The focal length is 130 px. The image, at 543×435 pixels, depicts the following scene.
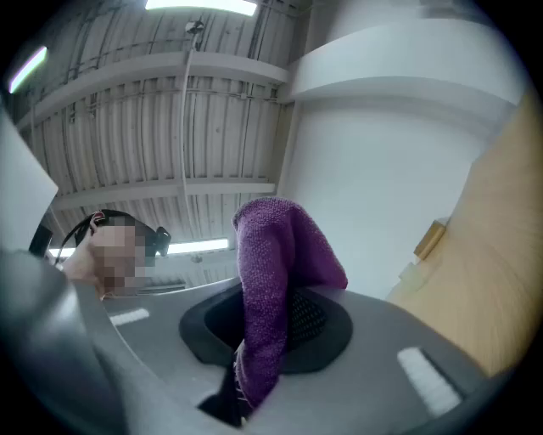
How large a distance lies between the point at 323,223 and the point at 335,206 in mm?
246

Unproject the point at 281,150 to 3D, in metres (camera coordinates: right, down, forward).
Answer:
(0.161, -0.839, 1.654)

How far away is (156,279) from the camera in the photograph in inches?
86.18

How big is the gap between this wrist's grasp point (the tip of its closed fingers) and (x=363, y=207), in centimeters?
110.4

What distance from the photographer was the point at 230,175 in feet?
5.940

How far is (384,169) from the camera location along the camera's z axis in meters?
0.707

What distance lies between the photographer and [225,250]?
2.561 meters

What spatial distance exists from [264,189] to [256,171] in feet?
1.085

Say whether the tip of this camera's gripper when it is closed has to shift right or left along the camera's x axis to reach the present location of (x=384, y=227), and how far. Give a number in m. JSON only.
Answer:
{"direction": "right", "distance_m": 0.850}

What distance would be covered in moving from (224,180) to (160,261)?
2105 mm

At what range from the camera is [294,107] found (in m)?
1.285

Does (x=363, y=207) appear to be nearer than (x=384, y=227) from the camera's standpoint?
No

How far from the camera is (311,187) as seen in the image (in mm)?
1398

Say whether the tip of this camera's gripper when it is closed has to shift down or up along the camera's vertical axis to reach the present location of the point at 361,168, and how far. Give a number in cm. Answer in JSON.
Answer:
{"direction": "up", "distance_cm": 40.0}

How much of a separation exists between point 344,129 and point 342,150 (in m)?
0.196

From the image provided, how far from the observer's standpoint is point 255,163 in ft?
6.110

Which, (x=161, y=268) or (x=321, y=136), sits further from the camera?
(x=161, y=268)

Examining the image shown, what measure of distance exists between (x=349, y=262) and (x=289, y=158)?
140.8 cm

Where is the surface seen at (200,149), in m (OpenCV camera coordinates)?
(-0.895, -0.822, 1.461)

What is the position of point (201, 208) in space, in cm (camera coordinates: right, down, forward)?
(-107.0, -5.8, 188.7)

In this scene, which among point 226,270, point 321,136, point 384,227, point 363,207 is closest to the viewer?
point 384,227

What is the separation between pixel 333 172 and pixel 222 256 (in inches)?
95.13

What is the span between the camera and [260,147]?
5.749ft

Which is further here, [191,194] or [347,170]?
[191,194]

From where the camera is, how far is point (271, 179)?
198.6 cm

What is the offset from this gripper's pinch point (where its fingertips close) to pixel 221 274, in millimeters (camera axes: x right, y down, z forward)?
(-1203, 1511, 2810)

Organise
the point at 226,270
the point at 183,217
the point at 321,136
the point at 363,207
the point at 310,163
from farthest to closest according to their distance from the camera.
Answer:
the point at 226,270, the point at 183,217, the point at 310,163, the point at 321,136, the point at 363,207
